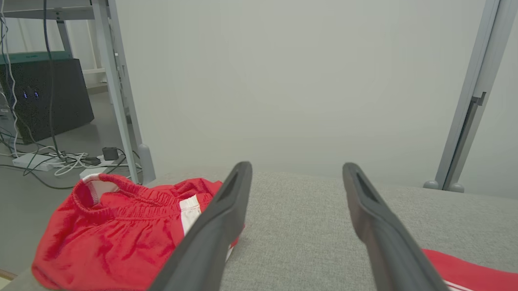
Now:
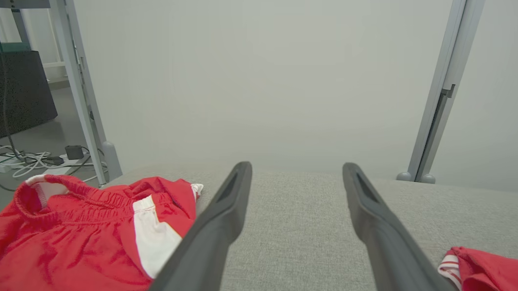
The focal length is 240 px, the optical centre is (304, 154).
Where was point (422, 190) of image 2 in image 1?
[454, 199]
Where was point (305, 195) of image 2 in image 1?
[336, 200]
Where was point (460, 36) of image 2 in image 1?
[491, 43]
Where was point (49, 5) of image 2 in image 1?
[93, 16]
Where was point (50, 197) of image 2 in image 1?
[102, 194]
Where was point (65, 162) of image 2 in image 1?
[102, 162]
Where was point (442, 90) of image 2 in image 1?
[473, 97]
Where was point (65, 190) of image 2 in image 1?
[115, 188]
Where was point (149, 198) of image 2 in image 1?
[194, 197]
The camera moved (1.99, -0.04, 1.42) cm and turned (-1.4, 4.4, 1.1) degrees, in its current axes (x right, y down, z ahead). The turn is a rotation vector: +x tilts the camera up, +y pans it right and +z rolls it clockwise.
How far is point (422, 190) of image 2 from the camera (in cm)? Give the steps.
Same point in image 1: (454, 199)
Lens distortion: small
Without the rotation = (454, 199) rotated by (1.4, -4.4, -1.1) degrees = (430, 189)
Shift in x = 430 - 422 = 8 px, too small to triangulate
Estimated depth ≈ 39.0 cm
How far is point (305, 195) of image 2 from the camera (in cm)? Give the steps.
Same point in image 1: (336, 200)
Lens distortion: small
Without the rotation = (336, 200) rotated by (1.4, -4.4, -1.1) degrees = (318, 193)
Shift in x = 318 - 305 = 13 px
Pixels from centre = 318 - 304 = 14 px
Depth = (focal length * move right - pixels from centre * move ahead) / shift = (240 * 1.99 - 14 * 1.42) / 13 = (477.6 - 19.88) / 13 = 457.72 / 13 = 35.2 cm
